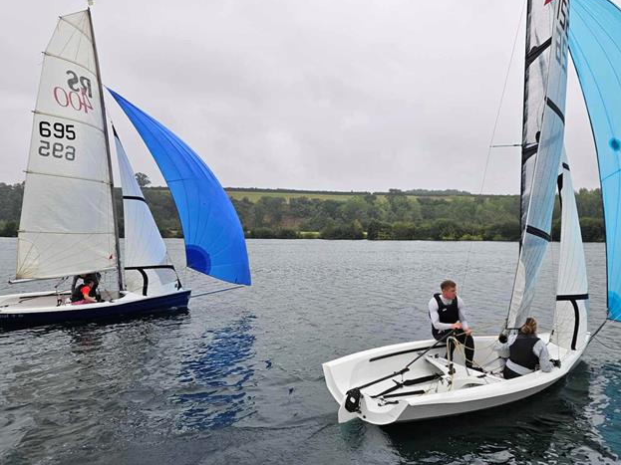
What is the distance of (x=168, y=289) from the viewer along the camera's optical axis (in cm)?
1652

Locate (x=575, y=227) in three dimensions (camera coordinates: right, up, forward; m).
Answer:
(5.81, 0.10, 9.68)

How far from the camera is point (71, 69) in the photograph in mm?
14834

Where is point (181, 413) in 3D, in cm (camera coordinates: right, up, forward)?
(-224, -318, 805)

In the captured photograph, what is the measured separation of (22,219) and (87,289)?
112 inches

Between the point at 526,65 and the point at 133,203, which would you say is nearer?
the point at 526,65

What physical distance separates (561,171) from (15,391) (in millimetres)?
12037

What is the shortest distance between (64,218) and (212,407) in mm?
9790

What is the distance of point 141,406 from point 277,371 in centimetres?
317

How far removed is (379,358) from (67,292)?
1301cm

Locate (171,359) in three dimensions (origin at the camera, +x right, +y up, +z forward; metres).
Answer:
(-3.39, -3.15, 11.37)

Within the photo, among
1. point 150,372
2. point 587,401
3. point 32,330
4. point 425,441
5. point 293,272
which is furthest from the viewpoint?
point 293,272

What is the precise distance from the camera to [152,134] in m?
16.0

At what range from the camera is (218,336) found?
1408 cm

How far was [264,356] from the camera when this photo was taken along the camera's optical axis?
1182 cm

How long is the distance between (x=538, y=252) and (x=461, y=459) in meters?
3.60

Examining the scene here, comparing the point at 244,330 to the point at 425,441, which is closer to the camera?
the point at 425,441

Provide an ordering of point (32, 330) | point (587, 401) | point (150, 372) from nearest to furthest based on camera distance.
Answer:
point (587, 401) → point (150, 372) → point (32, 330)

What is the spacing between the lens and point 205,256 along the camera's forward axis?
1620 centimetres

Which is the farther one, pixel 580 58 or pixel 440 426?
pixel 580 58

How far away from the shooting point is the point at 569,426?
295 inches

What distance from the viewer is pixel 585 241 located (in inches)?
2795

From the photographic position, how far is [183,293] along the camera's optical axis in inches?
656
